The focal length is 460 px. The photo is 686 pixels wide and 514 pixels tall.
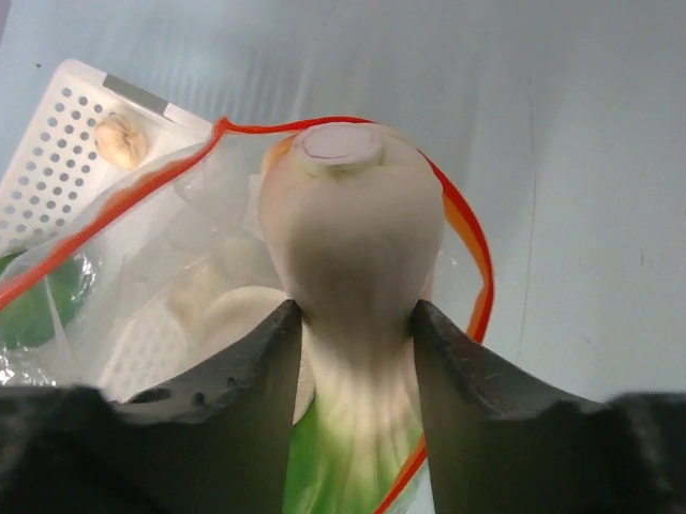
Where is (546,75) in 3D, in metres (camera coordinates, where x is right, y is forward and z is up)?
(0.146, 0.324, 0.130)

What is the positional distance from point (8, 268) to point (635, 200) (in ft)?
1.666

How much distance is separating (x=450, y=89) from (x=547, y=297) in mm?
172

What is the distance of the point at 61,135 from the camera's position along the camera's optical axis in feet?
1.422

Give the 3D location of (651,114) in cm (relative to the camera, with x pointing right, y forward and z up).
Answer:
(20.2, 29.3, 9.4)

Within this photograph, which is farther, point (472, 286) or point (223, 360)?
point (472, 286)

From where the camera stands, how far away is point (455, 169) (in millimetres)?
340

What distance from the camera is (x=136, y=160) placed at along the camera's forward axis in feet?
1.475

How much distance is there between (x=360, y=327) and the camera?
0.132 meters

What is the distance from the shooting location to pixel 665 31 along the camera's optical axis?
297 millimetres

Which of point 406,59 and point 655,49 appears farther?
point 406,59

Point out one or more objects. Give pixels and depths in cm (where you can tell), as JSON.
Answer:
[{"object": "small mushroom", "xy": [119, 140], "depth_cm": 43.3}, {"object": "bok choy", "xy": [352, 214], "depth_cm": 11.5}, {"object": "zipper", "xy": [116, 205]}]

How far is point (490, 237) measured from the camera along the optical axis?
1.055ft

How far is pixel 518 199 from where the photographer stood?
0.318 m

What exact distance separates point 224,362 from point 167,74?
18.15 inches

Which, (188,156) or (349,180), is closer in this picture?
(349,180)

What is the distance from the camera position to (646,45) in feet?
0.985

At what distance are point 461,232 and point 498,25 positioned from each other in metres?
0.163
